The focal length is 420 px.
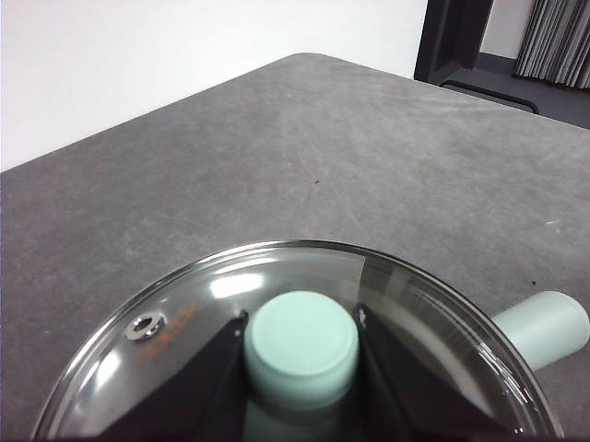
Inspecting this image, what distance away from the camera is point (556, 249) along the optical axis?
1.370ft

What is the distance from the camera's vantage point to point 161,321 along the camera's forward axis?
159mm

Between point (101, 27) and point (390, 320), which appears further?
point (101, 27)

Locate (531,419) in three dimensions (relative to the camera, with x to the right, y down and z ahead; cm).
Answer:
(7.5, 6.5, 13.7)

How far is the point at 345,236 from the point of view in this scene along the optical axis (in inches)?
16.48

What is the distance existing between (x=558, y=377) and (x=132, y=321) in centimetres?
30.6

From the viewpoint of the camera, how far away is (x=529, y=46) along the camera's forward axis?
283.6 centimetres

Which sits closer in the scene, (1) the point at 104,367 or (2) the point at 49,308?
(1) the point at 104,367

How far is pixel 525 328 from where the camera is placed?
19.6 cm

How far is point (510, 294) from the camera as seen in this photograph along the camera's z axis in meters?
0.369

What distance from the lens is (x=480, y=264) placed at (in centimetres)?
39.6

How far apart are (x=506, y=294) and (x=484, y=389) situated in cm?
24.7

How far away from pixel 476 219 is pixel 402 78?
0.379 m

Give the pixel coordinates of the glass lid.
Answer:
[406, 304]

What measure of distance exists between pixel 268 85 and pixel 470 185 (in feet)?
1.209

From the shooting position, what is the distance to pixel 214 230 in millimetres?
416

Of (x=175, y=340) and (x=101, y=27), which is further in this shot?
(x=101, y=27)

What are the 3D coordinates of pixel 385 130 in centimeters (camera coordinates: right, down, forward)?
(11.9, -12.9, 59.2)
